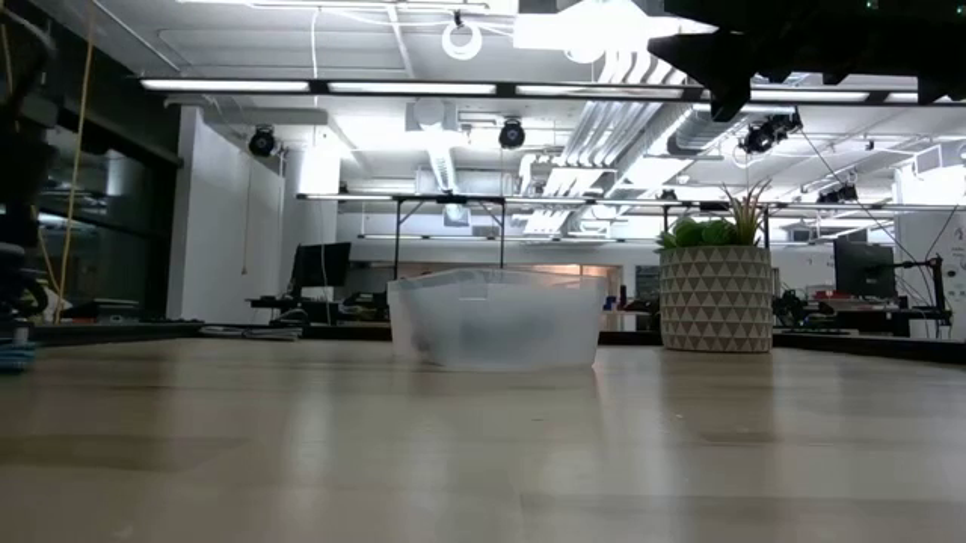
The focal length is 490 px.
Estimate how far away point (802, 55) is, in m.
0.352
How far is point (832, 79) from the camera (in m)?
0.376
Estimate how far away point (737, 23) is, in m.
0.336
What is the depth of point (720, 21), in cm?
34.1
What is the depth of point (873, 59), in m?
0.352
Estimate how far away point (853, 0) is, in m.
0.339
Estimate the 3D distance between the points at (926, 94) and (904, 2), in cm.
7.2
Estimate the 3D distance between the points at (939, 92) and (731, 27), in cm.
16.3
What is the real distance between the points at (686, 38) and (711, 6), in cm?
5.6
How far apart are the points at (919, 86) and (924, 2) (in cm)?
6.3
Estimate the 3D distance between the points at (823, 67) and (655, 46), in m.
0.121
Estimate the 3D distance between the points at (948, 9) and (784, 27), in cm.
10.4
